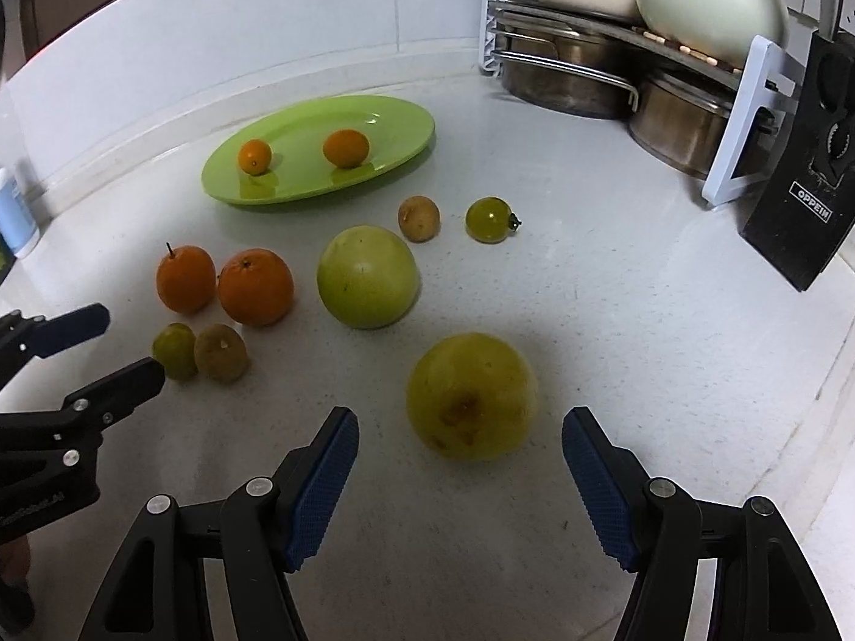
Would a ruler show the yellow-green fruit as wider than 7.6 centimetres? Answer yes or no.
No
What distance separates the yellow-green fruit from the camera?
Around 11.3 centimetres.
